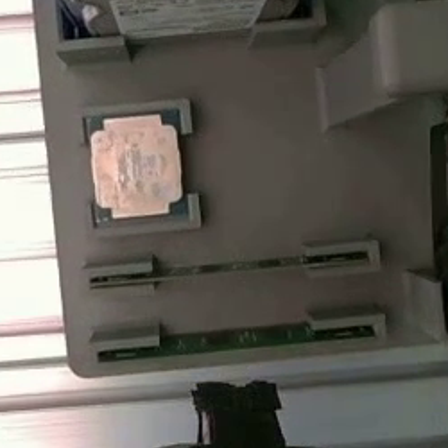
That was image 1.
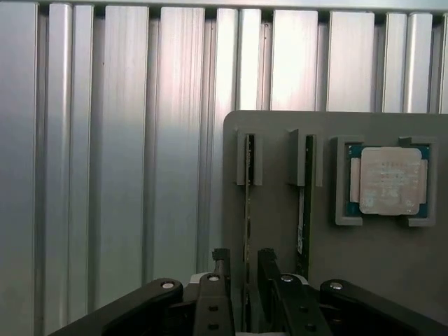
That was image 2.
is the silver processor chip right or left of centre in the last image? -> Right.
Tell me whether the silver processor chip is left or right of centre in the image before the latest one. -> Left.
